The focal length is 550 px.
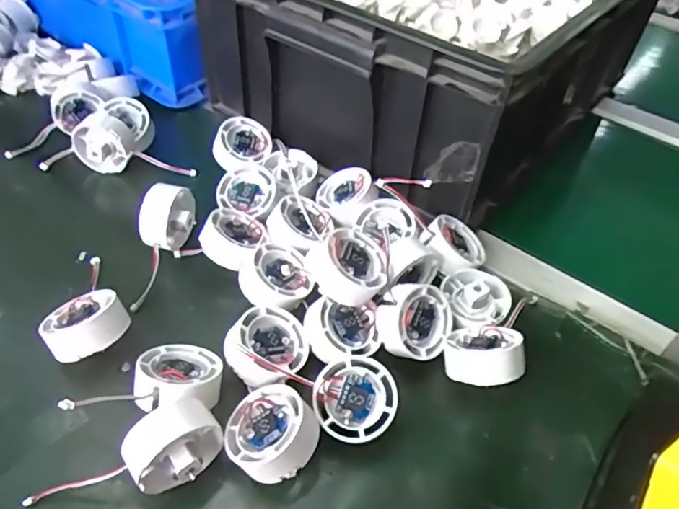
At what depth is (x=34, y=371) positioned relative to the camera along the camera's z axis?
1.476 ft

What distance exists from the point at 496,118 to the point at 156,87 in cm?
40.1

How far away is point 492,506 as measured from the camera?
33.2 cm

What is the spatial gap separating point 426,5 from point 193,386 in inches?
15.46

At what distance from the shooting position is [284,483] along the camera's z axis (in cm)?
34.3

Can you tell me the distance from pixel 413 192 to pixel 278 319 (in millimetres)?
185

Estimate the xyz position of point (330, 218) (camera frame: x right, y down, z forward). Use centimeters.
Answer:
(-0.8, -3.1, 48.4)

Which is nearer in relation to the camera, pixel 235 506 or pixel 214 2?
pixel 235 506

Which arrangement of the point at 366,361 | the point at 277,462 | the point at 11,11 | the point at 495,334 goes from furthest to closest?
the point at 11,11
the point at 495,334
the point at 366,361
the point at 277,462

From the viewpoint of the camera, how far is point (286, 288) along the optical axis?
42.0cm

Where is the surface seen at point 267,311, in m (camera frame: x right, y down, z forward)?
(-0.052, 0.041, 0.392)

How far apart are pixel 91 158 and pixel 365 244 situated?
30.1cm

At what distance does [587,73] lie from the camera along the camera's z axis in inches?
24.17

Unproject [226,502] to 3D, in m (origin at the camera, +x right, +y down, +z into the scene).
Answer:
(-0.068, 0.151, 0.330)

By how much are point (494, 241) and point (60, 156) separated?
1.455ft

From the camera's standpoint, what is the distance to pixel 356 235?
0.41 metres

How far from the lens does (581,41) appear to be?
47.4cm

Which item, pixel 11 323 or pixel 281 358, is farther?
pixel 11 323

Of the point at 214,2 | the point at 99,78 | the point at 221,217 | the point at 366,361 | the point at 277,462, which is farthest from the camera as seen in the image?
the point at 99,78

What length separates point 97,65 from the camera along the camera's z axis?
639 millimetres

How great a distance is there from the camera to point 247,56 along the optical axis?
1.820 feet

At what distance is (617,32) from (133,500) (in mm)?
652

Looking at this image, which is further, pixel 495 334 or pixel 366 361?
pixel 495 334
